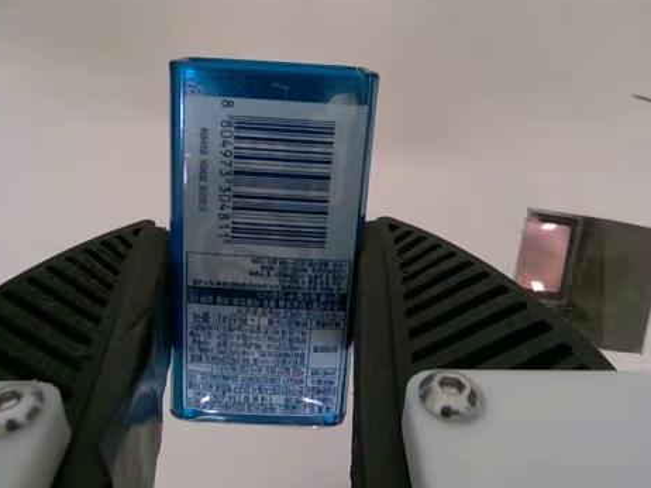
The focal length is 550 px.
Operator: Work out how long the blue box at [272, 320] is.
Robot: 78 millimetres
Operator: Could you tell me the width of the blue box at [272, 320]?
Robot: 38 millimetres
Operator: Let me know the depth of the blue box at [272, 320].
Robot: 117 millimetres
